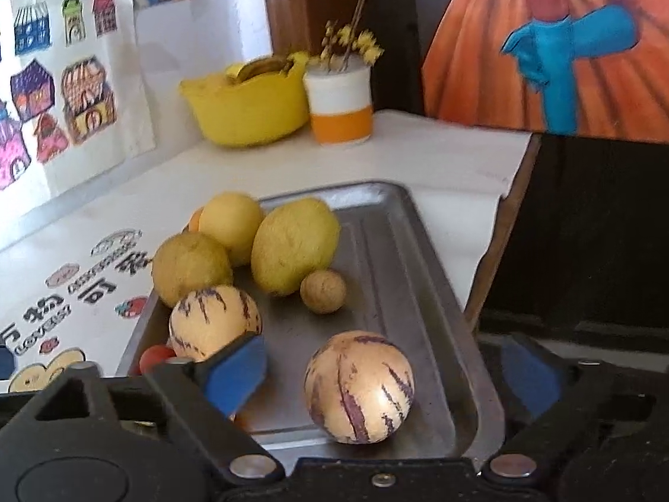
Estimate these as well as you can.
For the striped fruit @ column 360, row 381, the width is 2 inches.
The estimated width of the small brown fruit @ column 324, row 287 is 1 inch.
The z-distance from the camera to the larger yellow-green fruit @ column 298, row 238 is 11 inches.
